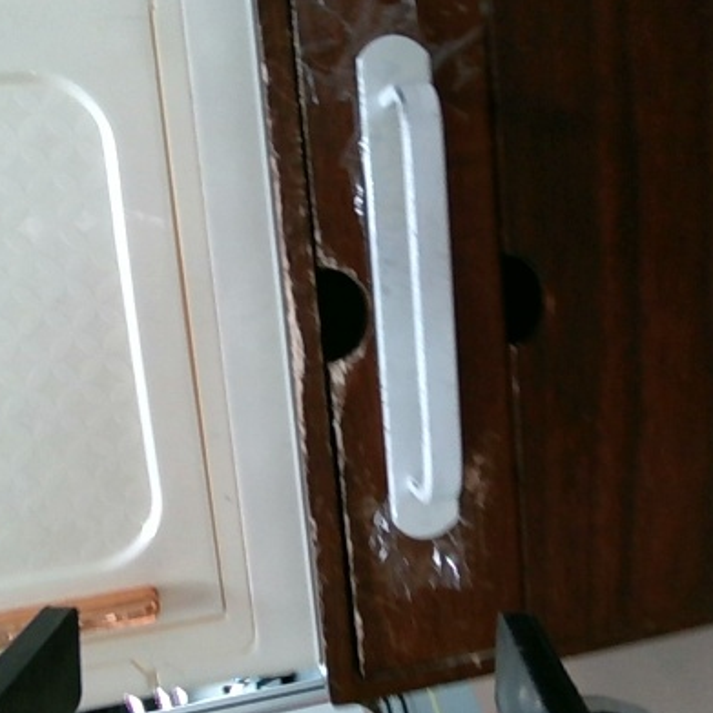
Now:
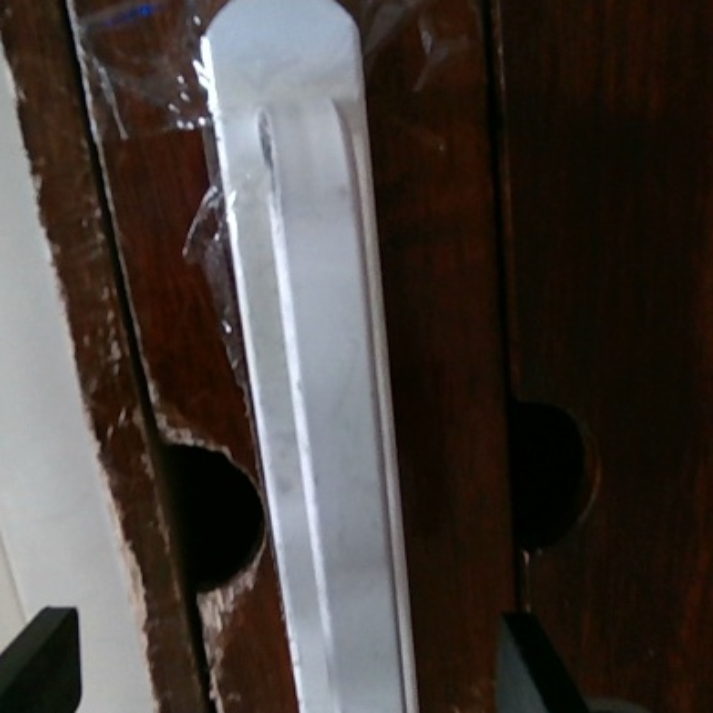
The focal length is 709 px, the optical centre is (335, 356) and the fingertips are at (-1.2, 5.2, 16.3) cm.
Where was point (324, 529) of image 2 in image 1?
[421, 286]
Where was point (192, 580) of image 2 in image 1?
[328, 353]
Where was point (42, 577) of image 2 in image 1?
[238, 355]
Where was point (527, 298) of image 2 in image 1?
[510, 198]
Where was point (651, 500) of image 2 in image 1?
[580, 318]
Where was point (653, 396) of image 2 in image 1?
[577, 255]
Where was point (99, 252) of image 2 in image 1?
[298, 159]
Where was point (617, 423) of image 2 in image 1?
[558, 270]
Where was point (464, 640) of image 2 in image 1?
[478, 406]
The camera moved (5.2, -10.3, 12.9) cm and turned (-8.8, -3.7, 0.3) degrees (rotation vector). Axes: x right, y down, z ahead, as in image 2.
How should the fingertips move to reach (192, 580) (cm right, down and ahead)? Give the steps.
Match in image 1: (328, 353)
Lens distortion: small
With the camera's turn undone = (328, 353) rotated by (8.8, 3.7, -0.3) degrees = (374, 243)
Shift in y = 243 - 580 = -337 px
Pixels from centre = 243 - 356 = -113 px
Depth = (focal length * move down - pixels from centre * move ahead) / shift = (709 * (-10.3) - (-113) * 12.9) / (-337) = (-7302.7 - (-1457.7)) / (-337) = -5845 / (-337) = 17.3 cm
Right of the camera = (x - centre x) * depth / focal length = (192 - 335) * 17.3 / 709 = -3.5 cm
Down from the camera = (y - centre y) * depth / focal length = (580 - 356) * 17.3 / 709 = 5.5 cm
From the fingertips = (right, down, depth) - fingertips = (-3.5, 5.5, 17.3) - (-1.2, 5.2, 16.3) = (-2.3, 0.3, 1.0) cm
Between the fingers? maybe
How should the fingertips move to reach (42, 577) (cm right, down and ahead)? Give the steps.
Match in image 1: (238, 355)
Lens distortion: small
With the camera's turn undone = (238, 355) rotated by (8.8, 3.7, -0.3) degrees = (283, 246)
Shift in y = 246 - 577 = -331 px
Pixels from centre = 246 - 356 = -110 px
Depth = (focal length * move down - pixels from centre * move ahead) / shift = (709 * (-10.3) - (-110) * 12.9) / (-331) = (-7302.7 - (-1419)) / (-331) = -5883.7 / (-331) = 17.8 cm
Right of the camera = (x - centre x) * depth / focal length = (42 - 335) * 17.8 / 709 = -7.4 cm
Down from the camera = (y - centre y) * depth / focal length = (577 - 356) * 17.8 / 709 = 5.5 cm
From the fingertips = (right, down, depth) - fingertips = (-7.4, 5.5, 17.8) - (-1.2, 5.2, 16.3) = (-6.2, 0.3, 1.5) cm
Between the fingers? no
